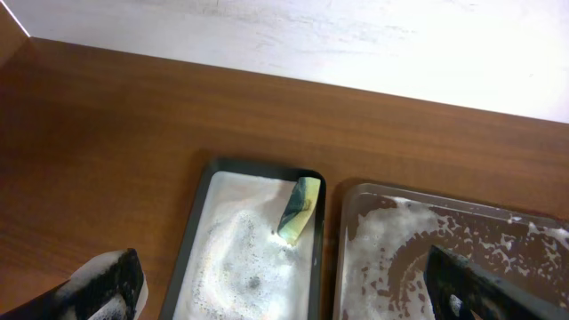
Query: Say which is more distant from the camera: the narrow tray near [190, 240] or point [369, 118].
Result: Point [369, 118]
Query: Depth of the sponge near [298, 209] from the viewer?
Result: 40.6 cm
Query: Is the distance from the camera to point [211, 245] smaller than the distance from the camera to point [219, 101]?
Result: Yes
